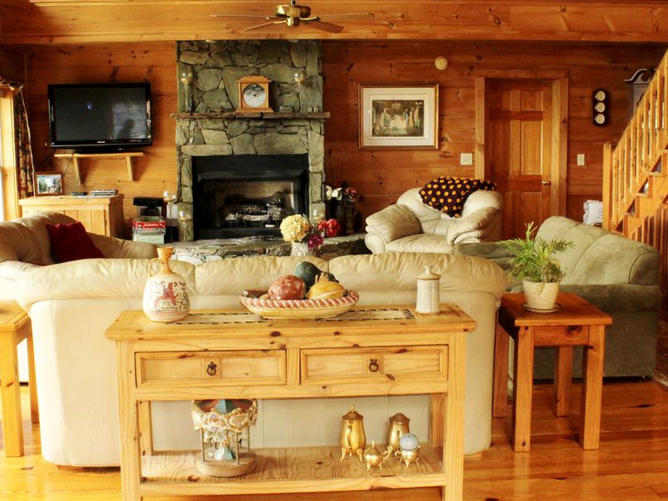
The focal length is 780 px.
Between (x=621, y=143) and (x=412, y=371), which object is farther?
(x=621, y=143)

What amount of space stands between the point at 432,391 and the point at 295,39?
17.1 feet

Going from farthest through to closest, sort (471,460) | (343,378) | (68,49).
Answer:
(68,49) > (471,460) > (343,378)

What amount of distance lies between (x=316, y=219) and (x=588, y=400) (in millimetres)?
4755

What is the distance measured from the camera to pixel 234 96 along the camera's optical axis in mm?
7824

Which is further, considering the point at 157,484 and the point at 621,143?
the point at 621,143

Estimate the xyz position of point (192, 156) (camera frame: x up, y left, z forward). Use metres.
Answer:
(0.95, 1.43, 7.91)

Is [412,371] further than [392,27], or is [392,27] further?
[392,27]

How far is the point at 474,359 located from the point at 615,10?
5.44m

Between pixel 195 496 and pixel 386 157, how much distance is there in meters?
5.79

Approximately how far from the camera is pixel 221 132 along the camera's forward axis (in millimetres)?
7872

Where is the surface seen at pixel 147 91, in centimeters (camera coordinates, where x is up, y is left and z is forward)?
(162, 190, 797)

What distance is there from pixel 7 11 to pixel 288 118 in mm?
2776

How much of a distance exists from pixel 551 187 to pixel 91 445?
6.57 metres

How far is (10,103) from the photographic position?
24.6ft

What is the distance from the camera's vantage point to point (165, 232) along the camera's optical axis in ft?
26.3

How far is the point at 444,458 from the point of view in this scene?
9.66 feet

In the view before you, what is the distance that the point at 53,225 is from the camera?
16.9 feet

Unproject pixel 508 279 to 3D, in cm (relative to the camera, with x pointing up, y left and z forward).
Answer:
(-12, -74, 334)

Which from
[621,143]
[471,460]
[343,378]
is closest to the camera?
[343,378]

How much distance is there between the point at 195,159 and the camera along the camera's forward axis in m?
7.96

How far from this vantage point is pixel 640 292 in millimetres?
4327

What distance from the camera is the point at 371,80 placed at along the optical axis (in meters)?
8.28
